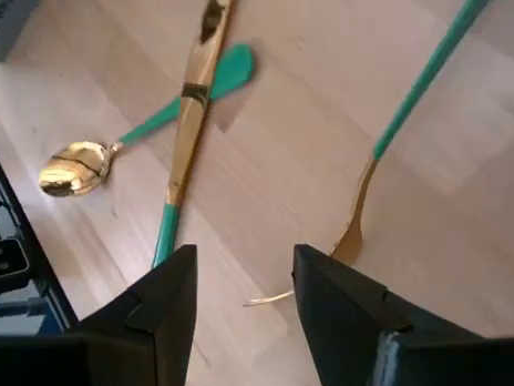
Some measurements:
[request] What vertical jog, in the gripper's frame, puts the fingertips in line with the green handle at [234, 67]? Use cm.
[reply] The gripper should go 5.4 centimetres up.
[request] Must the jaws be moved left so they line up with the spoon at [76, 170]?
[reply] yes
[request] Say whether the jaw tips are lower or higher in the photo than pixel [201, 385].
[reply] In the photo, the jaw tips appear higher than pixel [201, 385].
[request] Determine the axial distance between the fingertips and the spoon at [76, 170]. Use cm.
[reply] The spoon at [76, 170]: 16.4 centimetres.
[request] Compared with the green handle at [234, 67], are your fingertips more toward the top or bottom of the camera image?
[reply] The fingertips are nearer the bottom of the camera image than the green handle at [234, 67].
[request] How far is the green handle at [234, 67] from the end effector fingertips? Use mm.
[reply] That's about 119 millimetres.
